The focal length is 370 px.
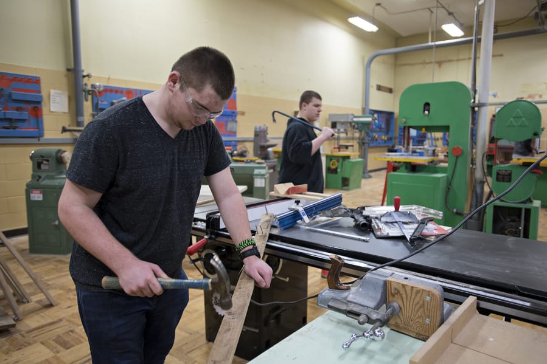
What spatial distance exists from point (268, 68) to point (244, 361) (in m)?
4.92

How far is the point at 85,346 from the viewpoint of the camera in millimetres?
1812

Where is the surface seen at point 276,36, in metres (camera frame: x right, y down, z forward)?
(0.05, -2.34, 5.98)

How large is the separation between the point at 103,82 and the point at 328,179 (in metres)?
3.96

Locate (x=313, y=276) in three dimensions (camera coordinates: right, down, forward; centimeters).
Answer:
(29, 69, 271)

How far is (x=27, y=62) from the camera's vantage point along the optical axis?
11.2ft

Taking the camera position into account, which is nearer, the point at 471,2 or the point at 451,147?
the point at 451,147

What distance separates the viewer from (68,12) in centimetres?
362

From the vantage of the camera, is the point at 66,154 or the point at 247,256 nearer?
the point at 247,256

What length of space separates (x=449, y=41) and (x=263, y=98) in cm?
384

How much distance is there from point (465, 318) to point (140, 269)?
718 millimetres

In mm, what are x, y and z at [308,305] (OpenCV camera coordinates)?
(211, 754, 2256)

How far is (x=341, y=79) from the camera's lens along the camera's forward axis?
7.77 metres

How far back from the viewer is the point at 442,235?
1.25 metres

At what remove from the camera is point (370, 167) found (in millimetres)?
8852

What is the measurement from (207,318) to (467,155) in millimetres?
2410

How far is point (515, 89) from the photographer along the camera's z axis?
7.66m

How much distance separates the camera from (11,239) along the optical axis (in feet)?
11.3

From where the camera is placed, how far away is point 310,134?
96.6 inches

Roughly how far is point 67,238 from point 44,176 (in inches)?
21.8

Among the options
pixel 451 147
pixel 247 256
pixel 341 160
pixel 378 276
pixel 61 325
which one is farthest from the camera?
pixel 341 160

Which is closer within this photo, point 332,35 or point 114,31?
point 114,31

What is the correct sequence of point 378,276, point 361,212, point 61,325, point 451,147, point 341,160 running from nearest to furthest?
1. point 378,276
2. point 361,212
3. point 61,325
4. point 451,147
5. point 341,160
